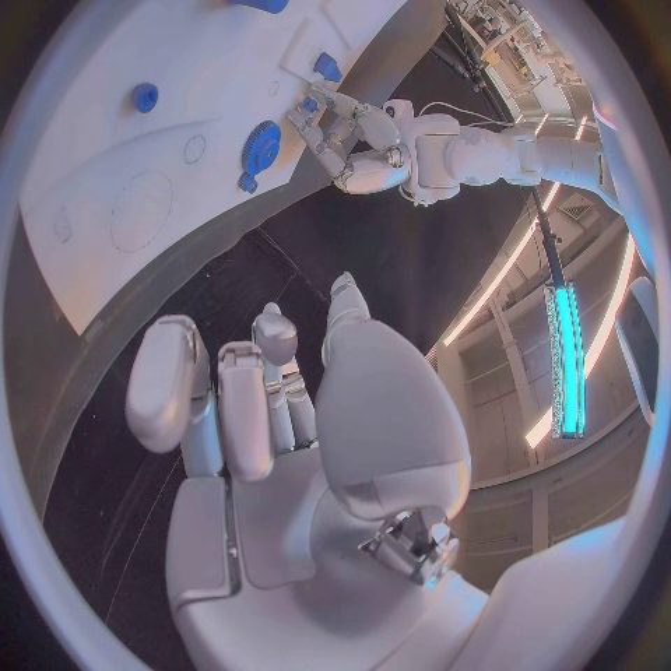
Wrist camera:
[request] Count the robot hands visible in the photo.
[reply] Two robot hands
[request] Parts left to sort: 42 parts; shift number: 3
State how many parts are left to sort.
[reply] There are 42 parts left to sort.
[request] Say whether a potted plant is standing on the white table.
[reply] No, there isn't one
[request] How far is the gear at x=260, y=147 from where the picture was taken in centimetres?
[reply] 17.1cm
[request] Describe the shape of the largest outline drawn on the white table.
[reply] The largest drawn outline is roughly a circle.
